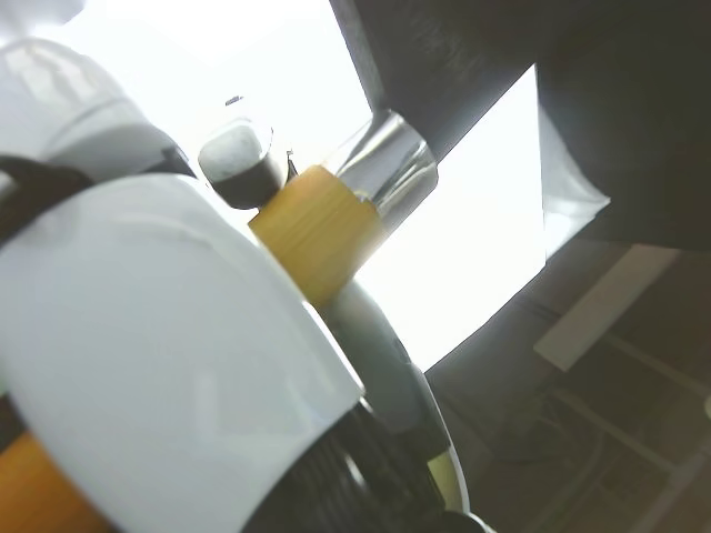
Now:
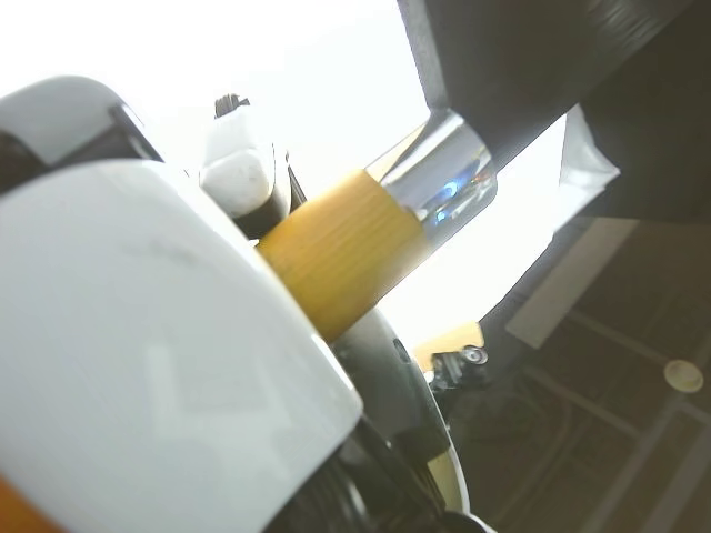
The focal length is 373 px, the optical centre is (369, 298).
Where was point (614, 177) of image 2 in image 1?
[605, 205]
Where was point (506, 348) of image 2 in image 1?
[533, 368]
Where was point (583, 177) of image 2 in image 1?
[571, 206]
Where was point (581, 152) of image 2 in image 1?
[567, 183]
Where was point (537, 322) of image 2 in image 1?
[568, 343]
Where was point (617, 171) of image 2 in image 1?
[607, 201]
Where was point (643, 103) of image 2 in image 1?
[624, 137]
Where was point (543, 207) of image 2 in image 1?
[529, 234]
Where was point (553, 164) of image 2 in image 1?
[534, 195]
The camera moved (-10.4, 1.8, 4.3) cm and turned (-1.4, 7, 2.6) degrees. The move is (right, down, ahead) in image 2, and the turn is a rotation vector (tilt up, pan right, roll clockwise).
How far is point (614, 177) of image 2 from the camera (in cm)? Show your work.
Same point in image 1: (605, 205)
Lens distortion: too large to triangulate
Depth ≈ 64.8 cm
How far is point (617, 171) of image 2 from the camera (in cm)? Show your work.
Same point in image 1: (607, 201)
Lens distortion: too large to triangulate
Depth ≈ 63.1 cm
